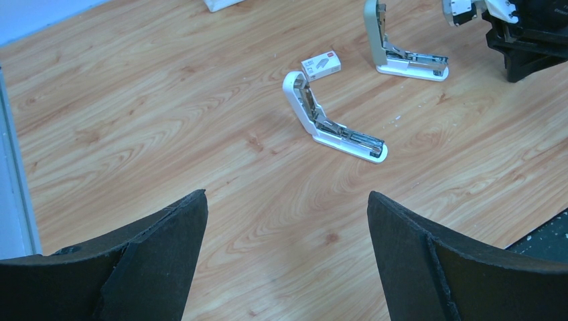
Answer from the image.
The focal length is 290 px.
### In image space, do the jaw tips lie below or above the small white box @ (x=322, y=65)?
below

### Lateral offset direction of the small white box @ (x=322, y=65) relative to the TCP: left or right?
right

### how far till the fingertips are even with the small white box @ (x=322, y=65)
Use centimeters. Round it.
31 cm

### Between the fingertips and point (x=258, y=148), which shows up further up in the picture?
point (x=258, y=148)

